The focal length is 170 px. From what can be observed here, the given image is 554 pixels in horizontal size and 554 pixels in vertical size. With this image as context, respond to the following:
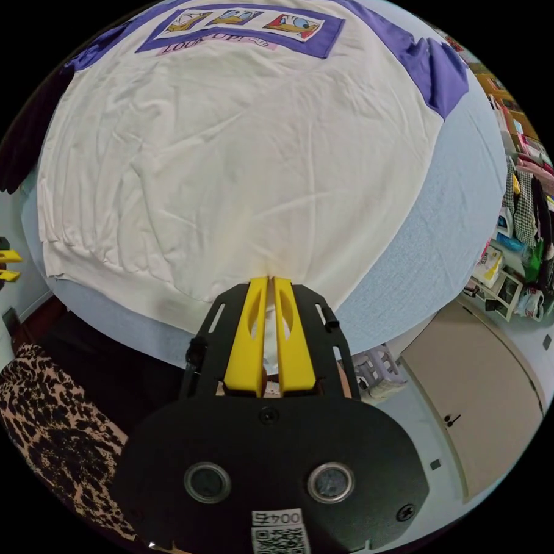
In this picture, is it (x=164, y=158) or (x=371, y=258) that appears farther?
(x=371, y=258)

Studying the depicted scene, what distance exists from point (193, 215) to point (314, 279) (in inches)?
6.85

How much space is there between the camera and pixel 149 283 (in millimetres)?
205

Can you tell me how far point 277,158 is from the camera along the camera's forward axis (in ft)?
0.540

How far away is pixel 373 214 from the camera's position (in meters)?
0.195

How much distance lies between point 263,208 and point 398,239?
0.205 meters

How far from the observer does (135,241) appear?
0.177 metres

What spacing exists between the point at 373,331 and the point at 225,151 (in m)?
0.374

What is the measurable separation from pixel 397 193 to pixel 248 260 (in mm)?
224

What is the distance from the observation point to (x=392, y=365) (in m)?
1.430

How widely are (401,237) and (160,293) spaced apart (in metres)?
0.373

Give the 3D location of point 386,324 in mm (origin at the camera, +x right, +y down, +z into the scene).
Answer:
(221, 93, 291)

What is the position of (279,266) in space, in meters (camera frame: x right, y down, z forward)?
(0.003, -0.013, 0.218)

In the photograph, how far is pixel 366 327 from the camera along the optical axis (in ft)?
0.941

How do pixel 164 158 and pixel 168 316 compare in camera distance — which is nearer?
pixel 164 158

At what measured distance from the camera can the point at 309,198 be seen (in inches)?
7.37

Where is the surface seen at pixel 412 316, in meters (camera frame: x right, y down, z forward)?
(0.295, 0.082, 0.293)

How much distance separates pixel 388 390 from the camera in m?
1.198

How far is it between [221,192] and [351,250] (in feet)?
0.580

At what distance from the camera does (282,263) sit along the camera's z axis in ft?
0.709
